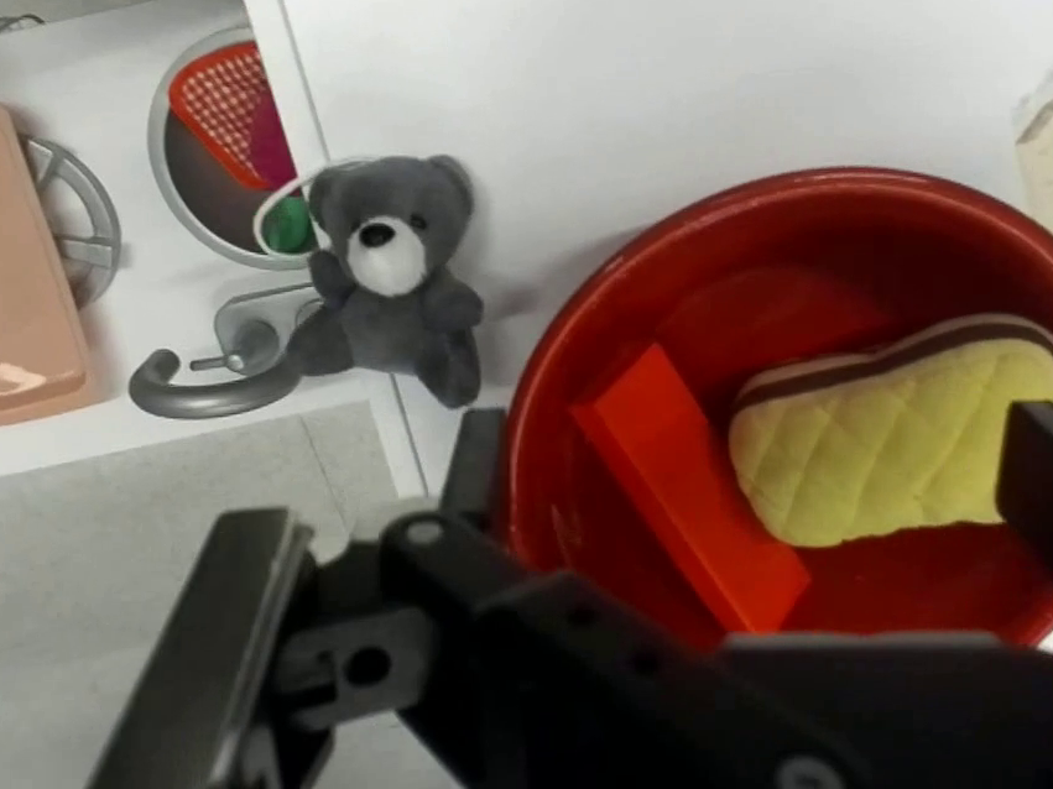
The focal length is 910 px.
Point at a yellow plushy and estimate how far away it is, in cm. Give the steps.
Position in the image: (895, 443)
Endpoints: (886, 346), (935, 527)
Apparent size = sqrt((935 - 886)^2 + (527 - 346)^2) = 188 px
Real size: about 4.7 cm
Distance from the camera = focal length * real size / apparent size = 910 * 4.7 / 188 = 22.8 cm
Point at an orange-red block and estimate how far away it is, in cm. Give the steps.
Position in the image: (691, 491)
Endpoints: (651, 529), (731, 476)
Apparent size = sqrt((731 - 651)^2 + (529 - 476)^2) = 96 px
Real size: about 2.7 cm
Distance from the camera = focal length * real size / apparent size = 910 * 2.7 / 96 = 25.6 cm
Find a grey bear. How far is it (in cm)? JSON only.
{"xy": [391, 270], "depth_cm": 21.8}
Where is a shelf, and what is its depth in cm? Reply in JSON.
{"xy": [745, 36], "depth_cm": 24.3}
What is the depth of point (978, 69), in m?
0.248
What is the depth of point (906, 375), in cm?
22.5
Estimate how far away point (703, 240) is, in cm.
21.7
